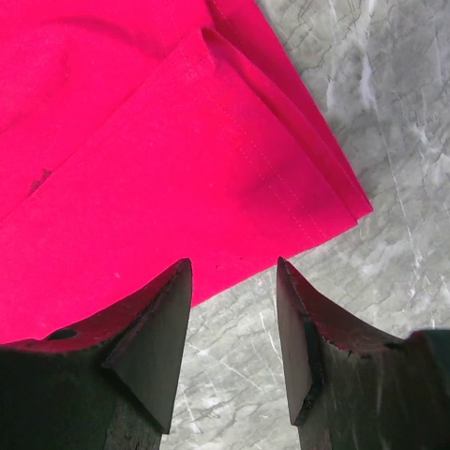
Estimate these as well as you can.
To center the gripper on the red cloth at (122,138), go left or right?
Left for the red cloth at (122,138).

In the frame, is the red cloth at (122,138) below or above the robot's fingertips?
The red cloth at (122,138) appears above the robot's fingertips in the frame.

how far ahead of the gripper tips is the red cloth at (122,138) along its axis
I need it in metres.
It's 0.061 m.

